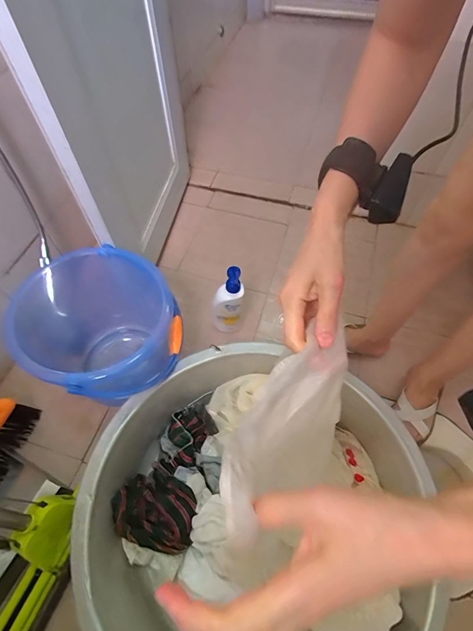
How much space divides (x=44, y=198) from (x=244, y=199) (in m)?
0.661

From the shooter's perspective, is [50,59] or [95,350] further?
[95,350]

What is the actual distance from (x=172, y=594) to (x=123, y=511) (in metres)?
0.511

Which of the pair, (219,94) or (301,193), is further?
(219,94)

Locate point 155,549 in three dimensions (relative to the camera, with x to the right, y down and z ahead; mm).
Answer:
(-157, 451, 606)

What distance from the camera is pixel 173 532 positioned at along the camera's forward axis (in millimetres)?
599

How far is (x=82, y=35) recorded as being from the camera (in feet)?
1.996

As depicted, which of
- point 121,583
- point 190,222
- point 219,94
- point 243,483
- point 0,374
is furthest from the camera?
point 219,94

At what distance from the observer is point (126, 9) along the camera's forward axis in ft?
2.334

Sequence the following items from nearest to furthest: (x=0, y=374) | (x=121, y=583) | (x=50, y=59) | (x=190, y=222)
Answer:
(x=50, y=59)
(x=121, y=583)
(x=0, y=374)
(x=190, y=222)

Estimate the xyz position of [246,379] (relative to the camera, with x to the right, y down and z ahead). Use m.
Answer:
(0.023, 0.149, 0.750)

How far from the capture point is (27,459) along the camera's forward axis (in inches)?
30.02

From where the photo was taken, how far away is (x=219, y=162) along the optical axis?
129.9 centimetres

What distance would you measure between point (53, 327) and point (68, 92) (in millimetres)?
490

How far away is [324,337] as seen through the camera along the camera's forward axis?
12.37 inches

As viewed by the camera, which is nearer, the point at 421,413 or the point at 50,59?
the point at 50,59

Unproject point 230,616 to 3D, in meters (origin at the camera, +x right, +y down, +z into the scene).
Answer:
(-0.003, 0.161, 0.166)

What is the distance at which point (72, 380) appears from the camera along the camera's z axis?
0.559 m

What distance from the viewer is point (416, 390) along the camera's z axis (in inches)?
30.65

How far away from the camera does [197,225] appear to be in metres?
1.167

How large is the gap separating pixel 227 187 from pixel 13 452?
107.0 centimetres

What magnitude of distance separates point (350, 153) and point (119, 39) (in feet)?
2.248

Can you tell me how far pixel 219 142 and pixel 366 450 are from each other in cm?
126.6
